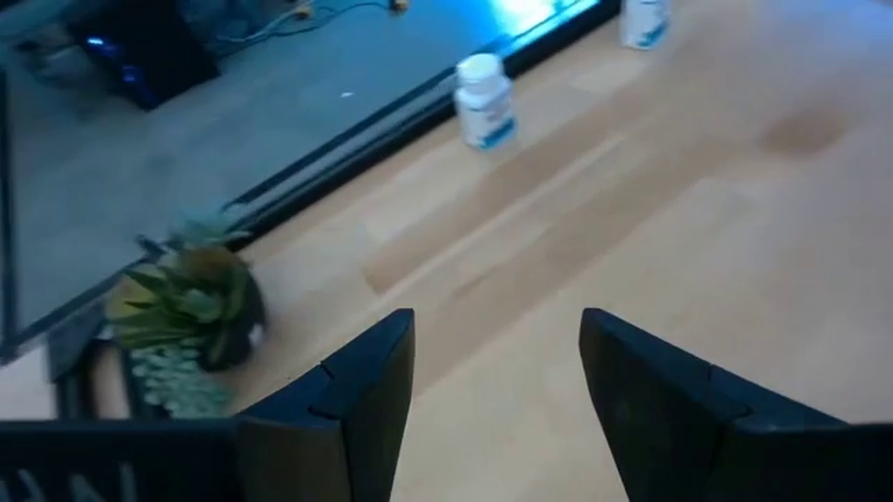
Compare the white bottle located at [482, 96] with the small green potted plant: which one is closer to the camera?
The small green potted plant.
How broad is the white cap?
4.1 centimeters.
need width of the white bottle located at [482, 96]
5.5 centimeters.
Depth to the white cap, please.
41.6 centimeters.
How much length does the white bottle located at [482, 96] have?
8.8 centimeters.
